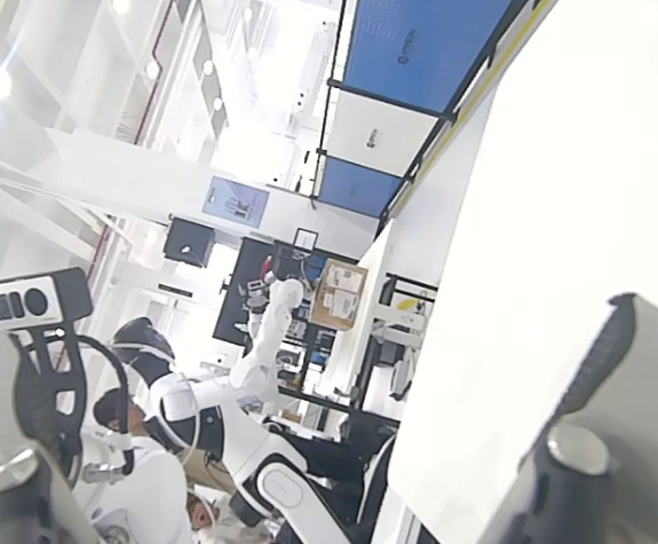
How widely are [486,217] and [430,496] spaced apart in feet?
0.998

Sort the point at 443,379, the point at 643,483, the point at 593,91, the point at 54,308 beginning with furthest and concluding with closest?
the point at 443,379 > the point at 593,91 > the point at 54,308 > the point at 643,483

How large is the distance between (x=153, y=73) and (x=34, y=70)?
1296mm

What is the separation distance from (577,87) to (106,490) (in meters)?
0.477

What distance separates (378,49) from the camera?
10.309 ft

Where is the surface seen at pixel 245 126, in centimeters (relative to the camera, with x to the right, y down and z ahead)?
(-90.7, -155.3, 560.4)

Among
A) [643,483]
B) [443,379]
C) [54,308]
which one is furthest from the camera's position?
[443,379]

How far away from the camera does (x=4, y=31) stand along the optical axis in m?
3.426

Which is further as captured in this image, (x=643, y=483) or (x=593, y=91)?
(x=593, y=91)

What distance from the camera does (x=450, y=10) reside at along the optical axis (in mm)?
2759

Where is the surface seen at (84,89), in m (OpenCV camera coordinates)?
(-2.128, -1.565, 4.506)

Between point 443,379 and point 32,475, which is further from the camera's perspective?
point 443,379

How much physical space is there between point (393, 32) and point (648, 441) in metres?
3.254

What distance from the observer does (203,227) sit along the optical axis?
3.923m

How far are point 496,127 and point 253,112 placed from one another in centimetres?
530.1

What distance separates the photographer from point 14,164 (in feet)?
11.888

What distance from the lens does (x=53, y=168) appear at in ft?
12.398

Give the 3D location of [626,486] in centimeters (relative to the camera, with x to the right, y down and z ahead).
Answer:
(4.4, 3.2, 7.4)

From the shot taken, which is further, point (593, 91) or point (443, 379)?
point (443, 379)

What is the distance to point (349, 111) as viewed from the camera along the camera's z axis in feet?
12.210

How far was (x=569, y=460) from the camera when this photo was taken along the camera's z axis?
0.072 metres

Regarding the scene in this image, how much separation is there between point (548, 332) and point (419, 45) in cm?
300.5

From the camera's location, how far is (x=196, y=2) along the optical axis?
17.199 feet
